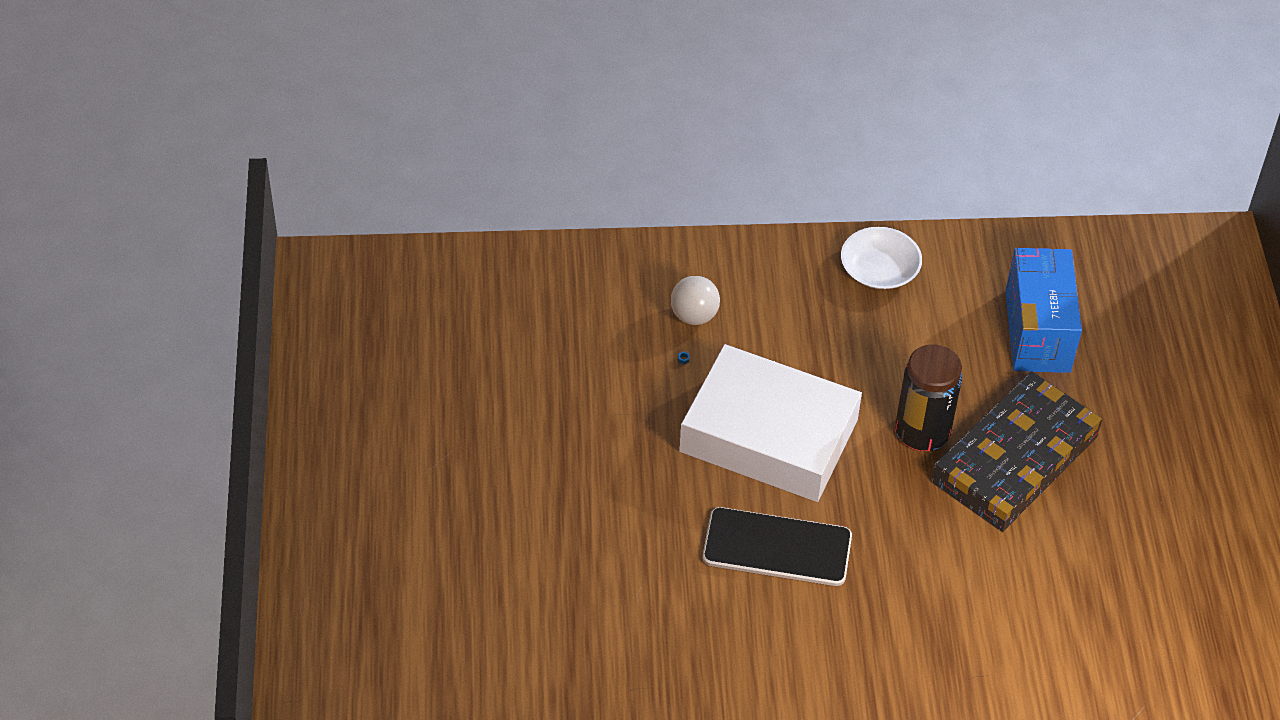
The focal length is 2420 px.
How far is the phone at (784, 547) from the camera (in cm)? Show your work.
Real span ≈ 15.3 cm
Edges: (706, 535), (848, 557)
Apparent span = √((848 - 706)² + (557 - 535)²) = 144 px
Distance = focal length · real span / apparent span = 2420 · 15.3 / 144 = 257.1 cm
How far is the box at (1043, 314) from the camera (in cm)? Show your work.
Real span ≈ 14.3 cm
Edges: (1037, 248), (1049, 371)
Apparent span = √((1049 - 1037)² + (371 - 248)²) = 124 px
Distance = focal length · real span / apparent span = 2420 · 14.3 / 124 = 279.1 cm
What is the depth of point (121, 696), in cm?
347.1
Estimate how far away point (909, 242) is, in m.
2.867
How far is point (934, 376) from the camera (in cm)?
260.9
